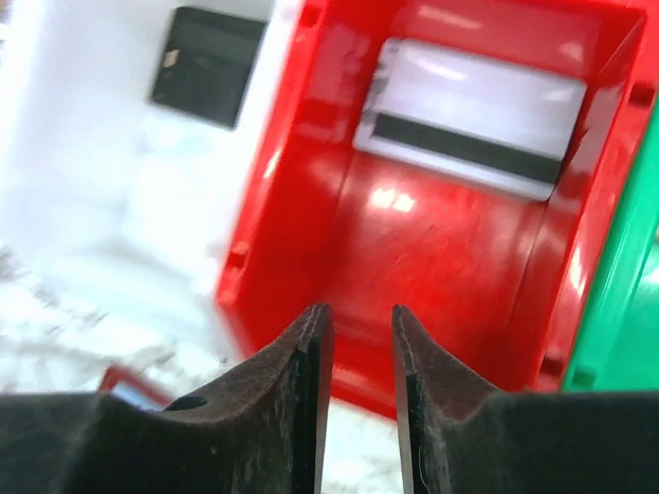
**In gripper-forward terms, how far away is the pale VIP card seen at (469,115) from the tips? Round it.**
~10 cm

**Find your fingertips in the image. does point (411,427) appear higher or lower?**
lower

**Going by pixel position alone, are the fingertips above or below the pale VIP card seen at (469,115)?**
below

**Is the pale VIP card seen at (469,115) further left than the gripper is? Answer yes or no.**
no

